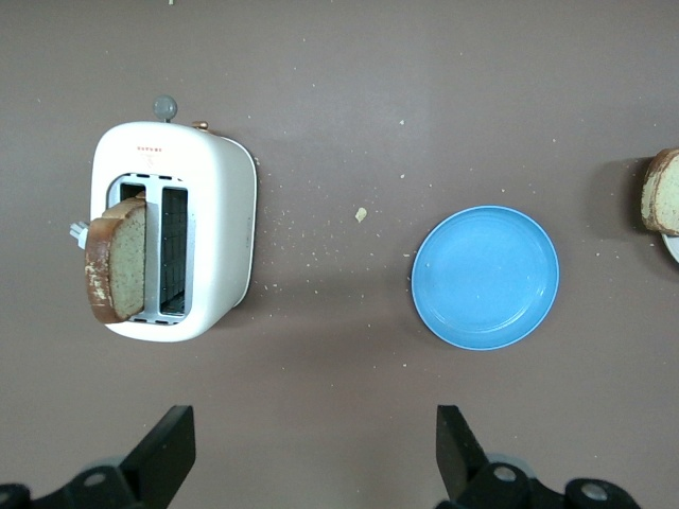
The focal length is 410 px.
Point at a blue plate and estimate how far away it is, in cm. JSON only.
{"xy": [486, 264], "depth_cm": 56.2}
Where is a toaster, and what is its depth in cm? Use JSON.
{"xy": [196, 175], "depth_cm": 39.2}
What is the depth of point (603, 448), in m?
0.61
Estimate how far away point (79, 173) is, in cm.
54.9
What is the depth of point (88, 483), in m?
0.10
